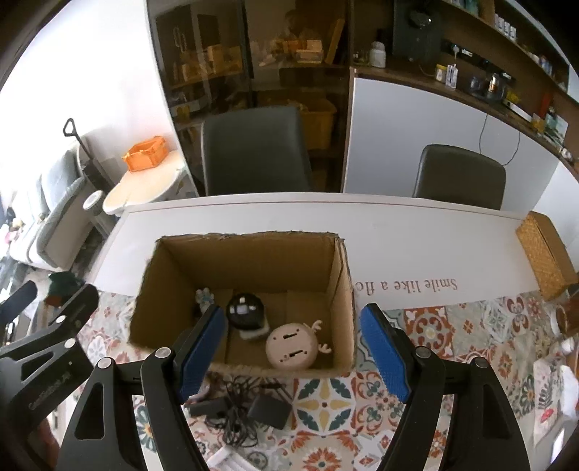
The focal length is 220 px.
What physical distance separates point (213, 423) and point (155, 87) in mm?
1658

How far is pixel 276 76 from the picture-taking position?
0.766 meters

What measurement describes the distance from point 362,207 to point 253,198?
262 mm

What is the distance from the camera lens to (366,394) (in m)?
0.265

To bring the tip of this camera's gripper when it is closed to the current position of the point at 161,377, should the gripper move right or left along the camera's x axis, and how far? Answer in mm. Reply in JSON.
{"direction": "left", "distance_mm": 46}

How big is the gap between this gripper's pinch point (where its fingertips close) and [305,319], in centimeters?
21.7

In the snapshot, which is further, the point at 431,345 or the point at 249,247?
the point at 431,345

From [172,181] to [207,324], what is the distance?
48.08 inches

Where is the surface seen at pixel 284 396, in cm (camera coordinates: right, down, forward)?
(-1.2, 21.2, 27.1)

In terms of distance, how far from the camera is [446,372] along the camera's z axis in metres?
0.061

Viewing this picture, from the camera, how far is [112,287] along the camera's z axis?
1.282ft

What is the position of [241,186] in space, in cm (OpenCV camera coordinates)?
(-19.7, -24.0, 81.8)

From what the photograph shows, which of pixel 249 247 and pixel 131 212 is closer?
pixel 249 247

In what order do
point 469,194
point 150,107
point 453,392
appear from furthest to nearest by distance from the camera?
point 150,107 → point 469,194 → point 453,392

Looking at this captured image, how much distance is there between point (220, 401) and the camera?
244 millimetres

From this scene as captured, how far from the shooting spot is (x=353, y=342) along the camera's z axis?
0.580ft

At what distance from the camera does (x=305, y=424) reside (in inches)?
9.60

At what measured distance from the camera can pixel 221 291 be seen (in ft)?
1.181

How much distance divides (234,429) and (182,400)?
27.5cm

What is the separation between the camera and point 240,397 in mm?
256

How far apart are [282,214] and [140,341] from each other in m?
0.380

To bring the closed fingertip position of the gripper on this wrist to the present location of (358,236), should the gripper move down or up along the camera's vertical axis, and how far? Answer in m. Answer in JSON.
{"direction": "up", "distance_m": 0.063}

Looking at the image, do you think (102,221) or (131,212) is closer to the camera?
(131,212)

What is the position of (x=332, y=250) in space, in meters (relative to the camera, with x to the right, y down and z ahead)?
(0.047, 0.001, 0.266)

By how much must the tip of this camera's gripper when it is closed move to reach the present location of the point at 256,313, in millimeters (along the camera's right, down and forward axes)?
(-50, 50, 160)

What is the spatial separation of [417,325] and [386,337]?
12.17 inches

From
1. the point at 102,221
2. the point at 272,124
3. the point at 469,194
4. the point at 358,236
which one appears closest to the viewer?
the point at 358,236
